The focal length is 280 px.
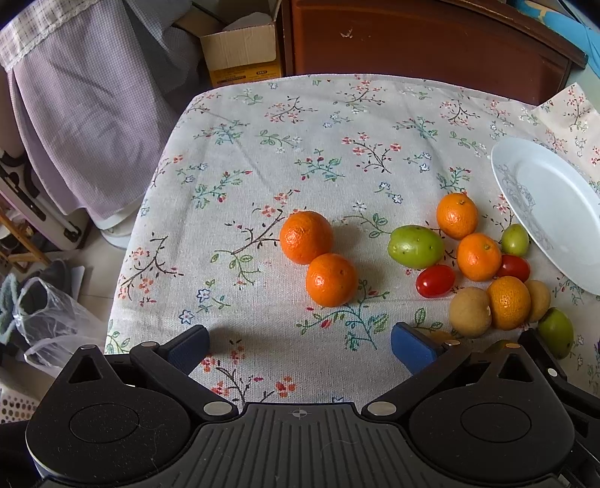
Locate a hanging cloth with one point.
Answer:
[86,94]

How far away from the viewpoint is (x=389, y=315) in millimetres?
157

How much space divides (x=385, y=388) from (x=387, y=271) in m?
0.073

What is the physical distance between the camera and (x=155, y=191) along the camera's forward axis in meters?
0.216

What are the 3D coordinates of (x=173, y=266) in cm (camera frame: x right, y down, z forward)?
(-8.8, 0.5, 17.9)

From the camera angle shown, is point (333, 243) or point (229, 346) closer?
point (229, 346)

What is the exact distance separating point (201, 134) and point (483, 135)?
31.8cm

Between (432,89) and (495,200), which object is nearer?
(495,200)

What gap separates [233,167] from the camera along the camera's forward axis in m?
0.229

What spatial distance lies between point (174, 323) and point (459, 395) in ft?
0.503

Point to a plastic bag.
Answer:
[49, 323]

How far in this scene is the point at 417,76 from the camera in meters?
0.294

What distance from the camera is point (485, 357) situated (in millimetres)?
79

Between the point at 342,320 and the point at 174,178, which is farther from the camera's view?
the point at 174,178

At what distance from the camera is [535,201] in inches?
7.78

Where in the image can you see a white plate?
(555, 210)

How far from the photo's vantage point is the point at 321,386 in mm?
138

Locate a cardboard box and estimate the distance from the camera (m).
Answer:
(239, 48), 0.353 m

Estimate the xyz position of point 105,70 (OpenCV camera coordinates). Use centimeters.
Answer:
(-29.4, -28.6, 27.1)

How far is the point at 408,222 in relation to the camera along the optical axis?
0.635 ft

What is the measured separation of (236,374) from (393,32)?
0.379m
